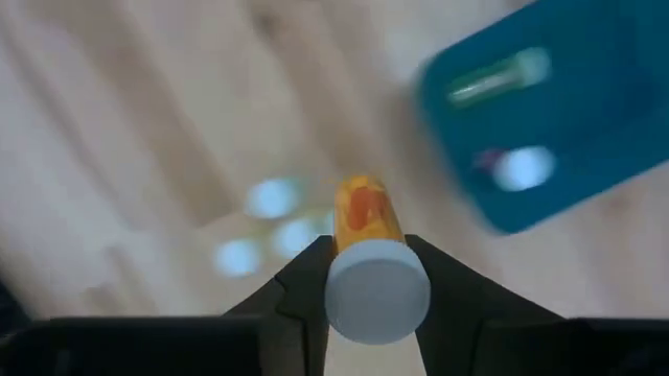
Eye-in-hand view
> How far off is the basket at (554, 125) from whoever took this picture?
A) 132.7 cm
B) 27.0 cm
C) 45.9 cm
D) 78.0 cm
B
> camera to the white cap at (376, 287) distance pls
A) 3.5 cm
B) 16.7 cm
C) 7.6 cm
C
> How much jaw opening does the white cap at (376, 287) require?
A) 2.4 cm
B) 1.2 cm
A
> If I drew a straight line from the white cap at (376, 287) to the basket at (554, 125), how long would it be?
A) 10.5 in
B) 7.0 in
A
